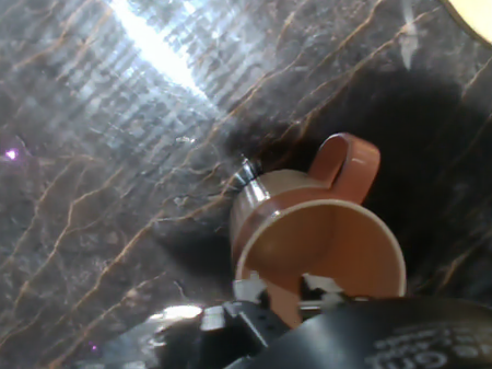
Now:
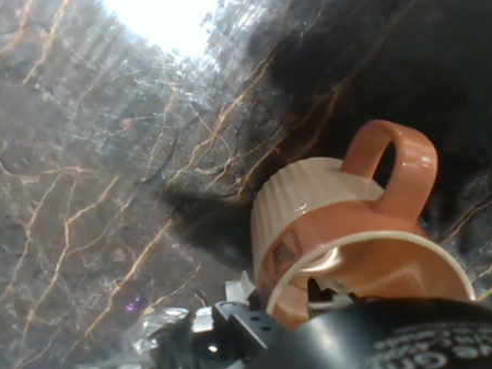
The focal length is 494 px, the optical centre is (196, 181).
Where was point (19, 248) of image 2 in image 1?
[25, 222]
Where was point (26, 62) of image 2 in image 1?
[61, 64]
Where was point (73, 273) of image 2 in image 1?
[70, 250]
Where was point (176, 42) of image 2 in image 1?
[182, 65]
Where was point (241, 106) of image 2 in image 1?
[231, 120]
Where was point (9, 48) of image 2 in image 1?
[49, 50]
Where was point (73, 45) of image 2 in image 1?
[102, 55]
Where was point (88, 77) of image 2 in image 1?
[110, 81]
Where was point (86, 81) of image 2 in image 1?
[108, 85]
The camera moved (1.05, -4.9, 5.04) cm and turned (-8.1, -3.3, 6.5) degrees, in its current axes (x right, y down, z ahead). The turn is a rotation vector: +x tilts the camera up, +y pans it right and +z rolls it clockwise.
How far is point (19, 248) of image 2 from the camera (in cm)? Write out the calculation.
Match in image 1: (25, 222)
Lens distortion: small
With the camera's turn undone = (25, 222) rotated by (8.1, 3.3, -6.5) degrees = (59, 169)
Shift in y = 169 − 248 = -79 px
Pixels from centre = 169 − 181 = -12 px
Depth = (focal length × move down − pixels from centre × move ahead) ÷ shift = (494 × (-4.9) − (-12) × 5.04) ÷ (-79) = (-2420.6 − (-60.48)) ÷ (-79) = -2360.12 ÷ (-79) = 29.9 cm
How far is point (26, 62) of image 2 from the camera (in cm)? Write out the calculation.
Match in image 1: (61, 64)
Lens distortion: small
With the camera's turn undone = (61, 64) rotated by (8.1, 3.3, -6.5) degrees = (69, 5)
Shift in y = 5 − 62 = -57 px
Pixels from centre = 5 − 181 = -176 px
Depth = (focal length × move down − pixels from centre × move ahead) ÷ shift = (494 × (-4.9) − (-176) × 5.04) ÷ (-57) = (-2420.6 − (-887.04)) ÷ (-57) = -1533.56 ÷ (-57) = 26.9 cm
